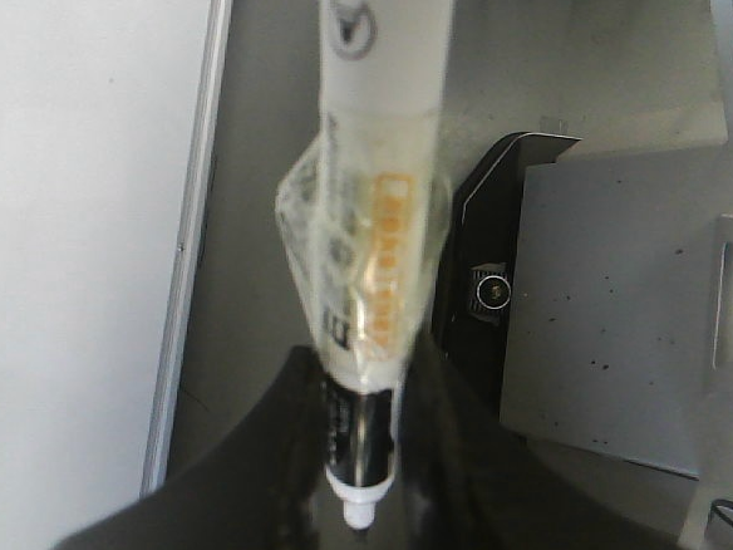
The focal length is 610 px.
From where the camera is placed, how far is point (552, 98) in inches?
42.43

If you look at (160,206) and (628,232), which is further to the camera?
(628,232)

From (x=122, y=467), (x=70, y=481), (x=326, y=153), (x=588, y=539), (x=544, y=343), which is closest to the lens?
(x=588, y=539)

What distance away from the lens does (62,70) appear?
1.049 ft

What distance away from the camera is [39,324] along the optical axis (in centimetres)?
32.3

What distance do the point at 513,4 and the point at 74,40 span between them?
93.8 cm

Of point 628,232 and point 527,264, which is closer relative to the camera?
point 628,232

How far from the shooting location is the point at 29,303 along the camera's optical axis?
317 mm

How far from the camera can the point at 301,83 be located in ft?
3.508

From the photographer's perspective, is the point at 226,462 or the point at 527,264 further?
the point at 527,264

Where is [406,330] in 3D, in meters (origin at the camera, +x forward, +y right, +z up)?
(0.099, 0.006, -0.009)

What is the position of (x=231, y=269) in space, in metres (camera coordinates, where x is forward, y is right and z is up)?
(1.060, -0.232, 0.010)

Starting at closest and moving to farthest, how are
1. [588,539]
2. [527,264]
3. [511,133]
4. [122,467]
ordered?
[588,539] → [122,467] → [527,264] → [511,133]

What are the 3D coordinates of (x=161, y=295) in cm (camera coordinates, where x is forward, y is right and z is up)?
(38.9, -12.9, -1.3)

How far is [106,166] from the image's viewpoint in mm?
347

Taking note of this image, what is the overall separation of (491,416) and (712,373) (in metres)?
0.486

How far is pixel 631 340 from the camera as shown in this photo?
2.001 ft

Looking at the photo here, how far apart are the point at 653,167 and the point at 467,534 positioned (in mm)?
623

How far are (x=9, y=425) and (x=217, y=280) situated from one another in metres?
0.751

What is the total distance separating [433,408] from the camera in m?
0.093

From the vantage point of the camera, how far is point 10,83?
298mm

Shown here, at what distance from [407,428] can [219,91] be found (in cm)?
35.7

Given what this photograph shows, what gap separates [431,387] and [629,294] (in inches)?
22.86
